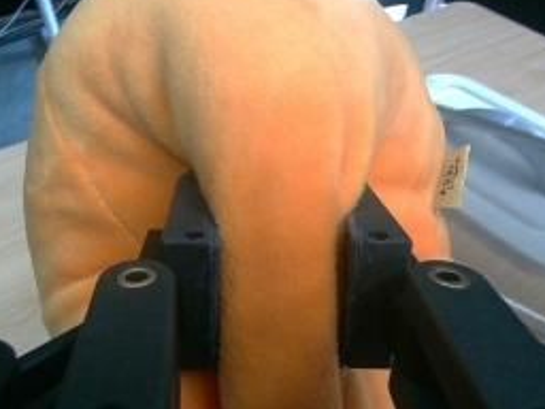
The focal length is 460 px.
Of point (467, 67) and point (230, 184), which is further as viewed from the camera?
point (467, 67)

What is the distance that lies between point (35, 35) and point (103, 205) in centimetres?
208.6

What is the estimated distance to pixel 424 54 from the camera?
587 millimetres

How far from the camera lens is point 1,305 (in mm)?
334

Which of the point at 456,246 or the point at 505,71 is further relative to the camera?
the point at 505,71

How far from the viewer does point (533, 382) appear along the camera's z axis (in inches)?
2.18

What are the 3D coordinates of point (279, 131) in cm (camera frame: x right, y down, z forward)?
(0.1, -1.2, 7.9)

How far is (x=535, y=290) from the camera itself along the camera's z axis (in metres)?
0.366

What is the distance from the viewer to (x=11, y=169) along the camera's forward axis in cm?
43.1

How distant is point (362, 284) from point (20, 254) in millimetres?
366

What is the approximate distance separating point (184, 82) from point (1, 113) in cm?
170.0

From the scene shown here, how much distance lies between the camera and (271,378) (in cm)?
8.1

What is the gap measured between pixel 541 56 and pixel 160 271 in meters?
0.647

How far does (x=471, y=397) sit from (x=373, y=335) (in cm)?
2.9

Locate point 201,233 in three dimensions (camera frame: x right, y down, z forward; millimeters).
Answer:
(-12, 5, 78)

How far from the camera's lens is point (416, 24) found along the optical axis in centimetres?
63.6

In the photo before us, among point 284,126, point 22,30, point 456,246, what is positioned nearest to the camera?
point 284,126

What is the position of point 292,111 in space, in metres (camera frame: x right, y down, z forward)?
(0.003, -0.016, 0.079)

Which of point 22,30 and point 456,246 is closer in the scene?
point 456,246

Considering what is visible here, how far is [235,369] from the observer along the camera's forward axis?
8.1cm

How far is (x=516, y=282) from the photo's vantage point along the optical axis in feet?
1.213

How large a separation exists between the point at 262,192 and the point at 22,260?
35.2cm

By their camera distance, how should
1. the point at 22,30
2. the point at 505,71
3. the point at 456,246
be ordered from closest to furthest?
the point at 456,246, the point at 505,71, the point at 22,30
